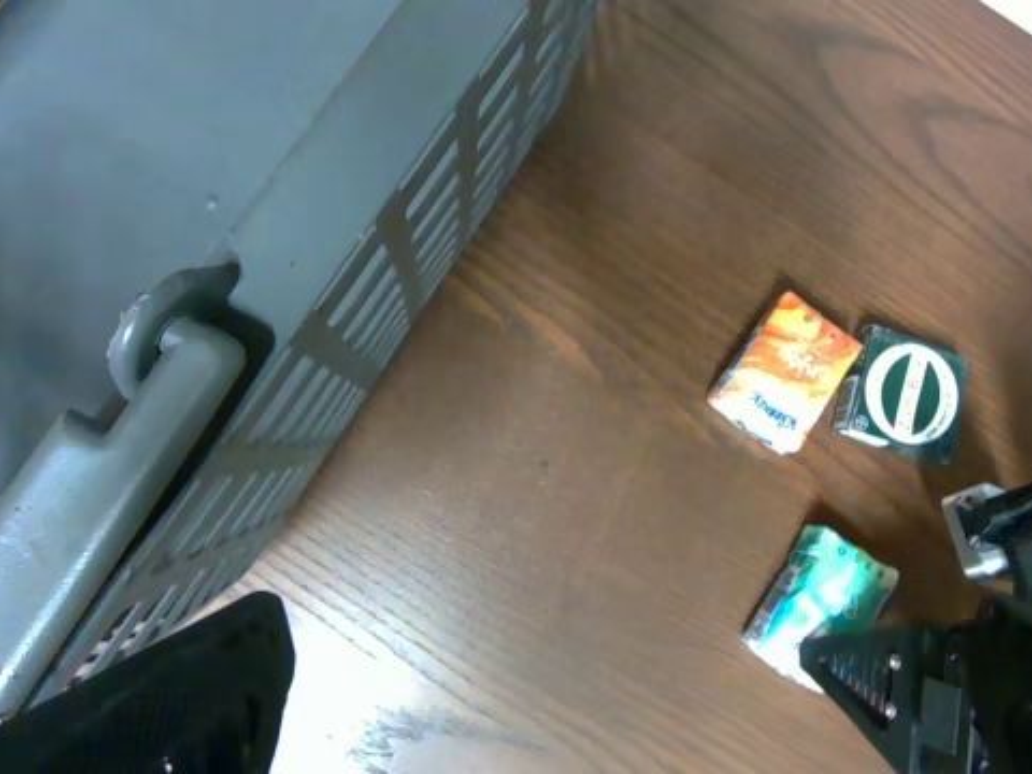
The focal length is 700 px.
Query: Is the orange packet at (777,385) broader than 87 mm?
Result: no
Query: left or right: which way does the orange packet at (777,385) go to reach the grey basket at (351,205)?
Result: left
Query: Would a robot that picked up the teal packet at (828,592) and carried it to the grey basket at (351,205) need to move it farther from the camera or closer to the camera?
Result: closer
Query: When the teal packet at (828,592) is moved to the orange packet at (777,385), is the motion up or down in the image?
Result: up
